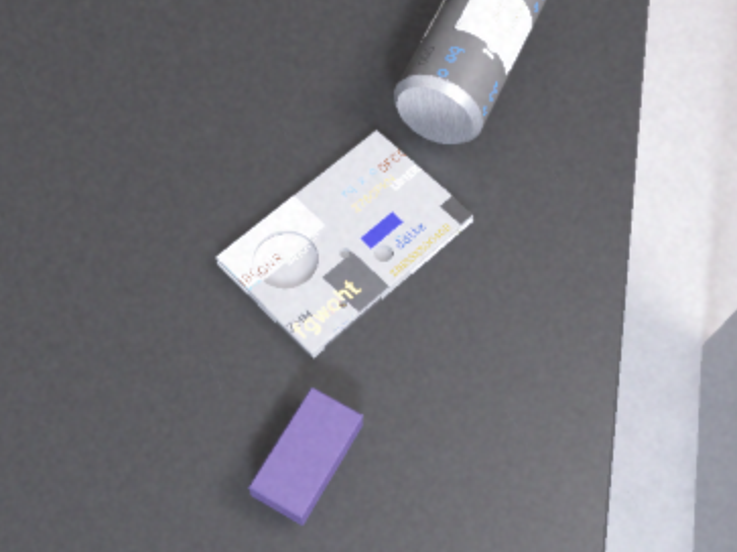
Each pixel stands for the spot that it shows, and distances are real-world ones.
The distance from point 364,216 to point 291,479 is 16 cm.
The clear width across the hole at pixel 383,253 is 1 cm.
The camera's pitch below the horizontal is 63°.
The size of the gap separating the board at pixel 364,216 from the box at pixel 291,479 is 2 cm.
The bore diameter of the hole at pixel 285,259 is 4 cm.
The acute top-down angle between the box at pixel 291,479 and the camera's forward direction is 26°.
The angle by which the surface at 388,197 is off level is 0°.
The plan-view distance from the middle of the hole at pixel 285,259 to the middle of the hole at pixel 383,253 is 5 cm.
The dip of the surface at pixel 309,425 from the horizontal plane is 0°.
